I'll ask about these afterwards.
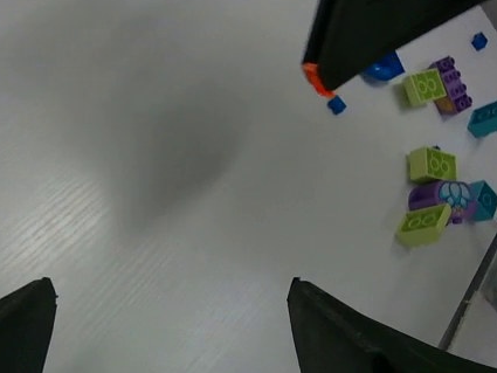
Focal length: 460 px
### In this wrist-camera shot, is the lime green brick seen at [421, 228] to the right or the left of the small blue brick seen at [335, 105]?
right

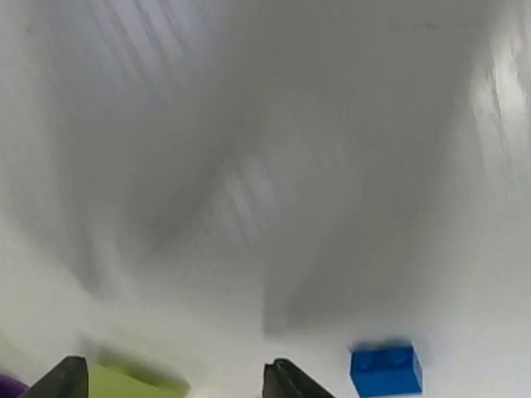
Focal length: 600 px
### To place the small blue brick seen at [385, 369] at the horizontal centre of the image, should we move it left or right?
left

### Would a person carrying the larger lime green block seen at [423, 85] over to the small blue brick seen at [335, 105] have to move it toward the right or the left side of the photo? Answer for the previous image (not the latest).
left

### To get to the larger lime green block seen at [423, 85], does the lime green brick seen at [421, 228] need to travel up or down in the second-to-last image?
up

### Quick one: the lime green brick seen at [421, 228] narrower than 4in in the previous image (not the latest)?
yes

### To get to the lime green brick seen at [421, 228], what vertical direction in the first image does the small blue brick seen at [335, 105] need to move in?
down

